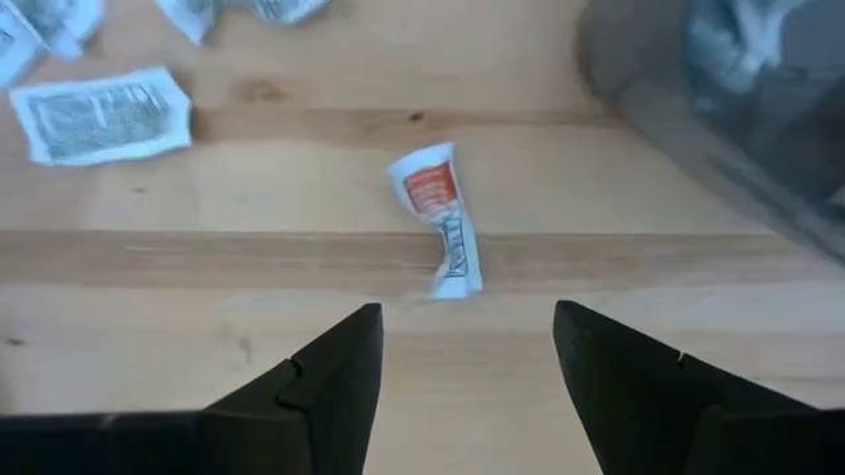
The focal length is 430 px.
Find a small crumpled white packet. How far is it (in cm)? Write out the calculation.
Pixel: (436, 217)
Edges: (418, 149), (454, 297)
Apparent size = √((454 − 418)² + (297 − 149)²) = 152 px
True size ≈ 6.3 cm
Depth = focal length × true size / apparent size = 430 × 6.3 / 152 = 17.8 cm
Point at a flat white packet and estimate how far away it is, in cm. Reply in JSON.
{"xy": [102, 118], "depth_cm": 15.3}
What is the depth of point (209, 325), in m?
0.18
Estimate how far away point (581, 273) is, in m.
0.18
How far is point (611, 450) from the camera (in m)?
0.08
